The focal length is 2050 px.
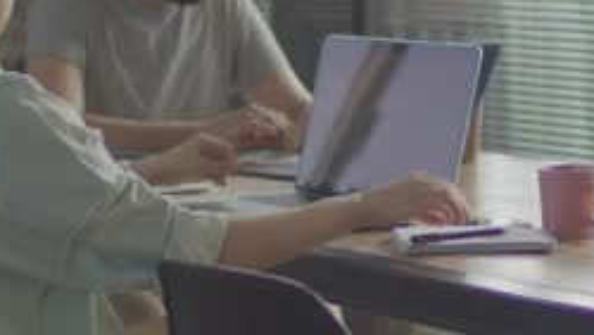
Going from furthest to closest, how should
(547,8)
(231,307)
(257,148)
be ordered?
(547,8) > (257,148) > (231,307)

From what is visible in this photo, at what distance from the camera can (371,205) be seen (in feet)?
8.45

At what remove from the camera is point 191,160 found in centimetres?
321

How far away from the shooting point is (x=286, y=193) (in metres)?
3.32

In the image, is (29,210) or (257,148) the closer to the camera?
(29,210)

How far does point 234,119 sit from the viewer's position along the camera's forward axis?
3.69 meters

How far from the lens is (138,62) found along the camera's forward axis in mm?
4488

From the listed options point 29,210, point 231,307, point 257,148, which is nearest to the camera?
point 231,307

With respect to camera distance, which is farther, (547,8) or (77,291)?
(547,8)

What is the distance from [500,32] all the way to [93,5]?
3.38 feet

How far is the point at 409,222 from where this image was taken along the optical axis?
2723 mm

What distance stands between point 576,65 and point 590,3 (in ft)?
0.50

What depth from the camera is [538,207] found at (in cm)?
310

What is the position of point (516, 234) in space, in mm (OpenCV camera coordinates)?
(297, 90, 2768)

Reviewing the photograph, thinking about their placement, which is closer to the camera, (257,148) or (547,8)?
(257,148)

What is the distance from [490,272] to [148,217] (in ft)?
1.47

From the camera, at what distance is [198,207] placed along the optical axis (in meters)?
3.15

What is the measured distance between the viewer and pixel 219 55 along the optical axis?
4600 millimetres

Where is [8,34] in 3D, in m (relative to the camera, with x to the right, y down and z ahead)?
(-0.85, -0.39, 6.09)

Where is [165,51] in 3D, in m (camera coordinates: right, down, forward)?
(-0.29, -0.26, 4.52)

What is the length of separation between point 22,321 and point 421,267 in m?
0.50

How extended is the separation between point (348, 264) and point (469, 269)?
0.19 meters

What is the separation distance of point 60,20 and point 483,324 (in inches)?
84.7
